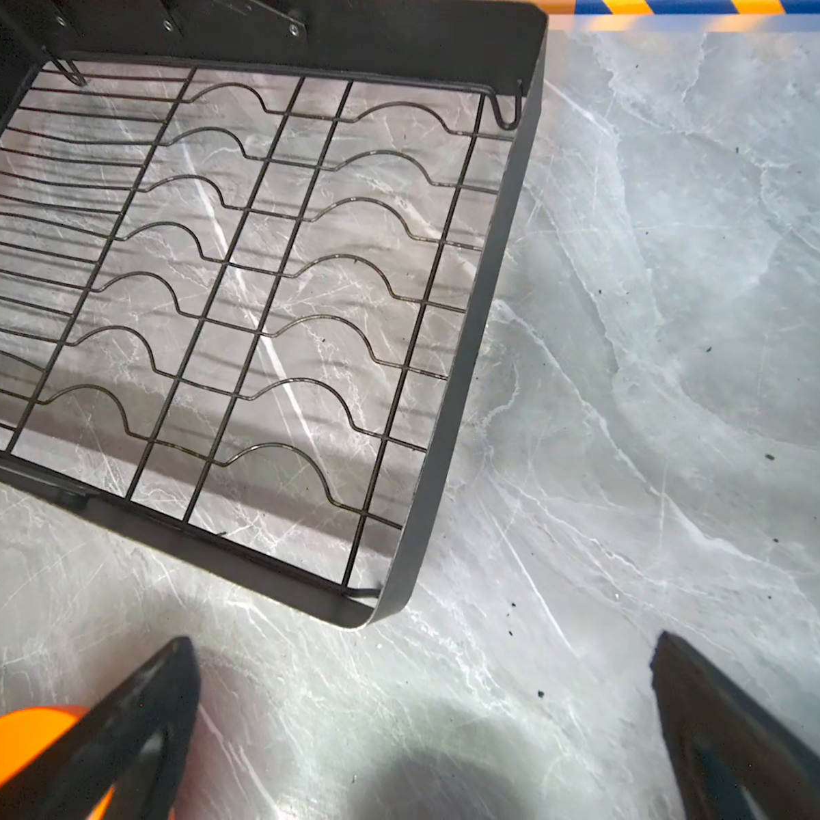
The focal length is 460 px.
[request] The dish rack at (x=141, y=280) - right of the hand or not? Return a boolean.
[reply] false
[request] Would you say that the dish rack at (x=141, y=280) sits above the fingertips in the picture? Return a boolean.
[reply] true
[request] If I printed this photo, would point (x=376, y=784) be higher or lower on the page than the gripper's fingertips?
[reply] lower
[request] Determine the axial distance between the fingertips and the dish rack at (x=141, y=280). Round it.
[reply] about 25 centimeters
